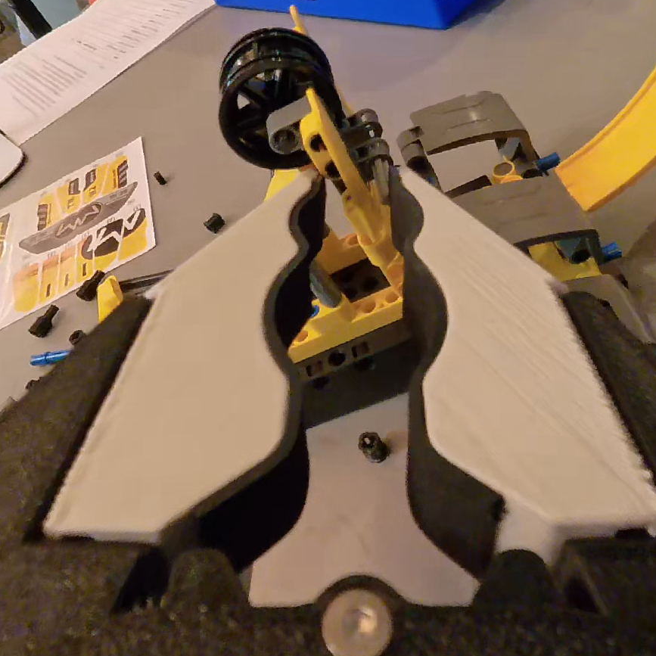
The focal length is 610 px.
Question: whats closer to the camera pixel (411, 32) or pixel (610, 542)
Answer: pixel (610, 542)

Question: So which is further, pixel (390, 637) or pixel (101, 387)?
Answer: pixel (101, 387)

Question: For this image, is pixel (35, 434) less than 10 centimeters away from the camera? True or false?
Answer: true

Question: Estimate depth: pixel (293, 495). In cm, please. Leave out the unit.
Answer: 7.8

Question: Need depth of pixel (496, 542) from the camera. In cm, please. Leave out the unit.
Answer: 7.2

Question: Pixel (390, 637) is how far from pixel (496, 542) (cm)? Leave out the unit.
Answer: 2.1

